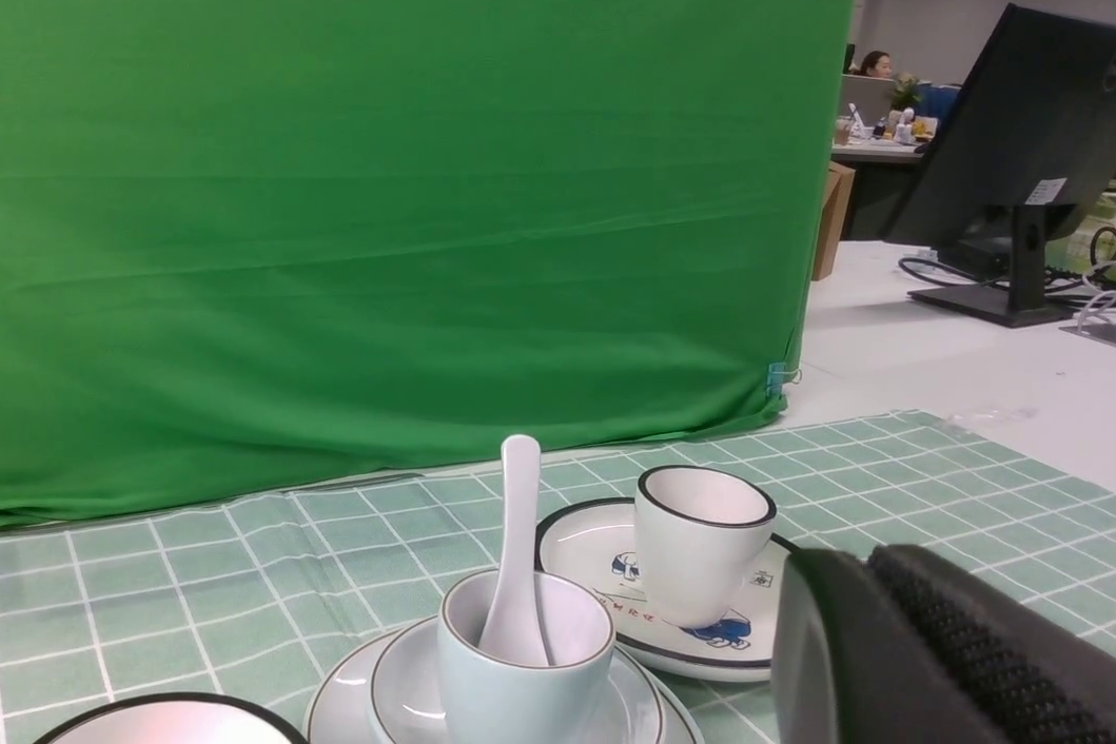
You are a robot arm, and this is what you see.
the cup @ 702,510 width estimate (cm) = 7.3
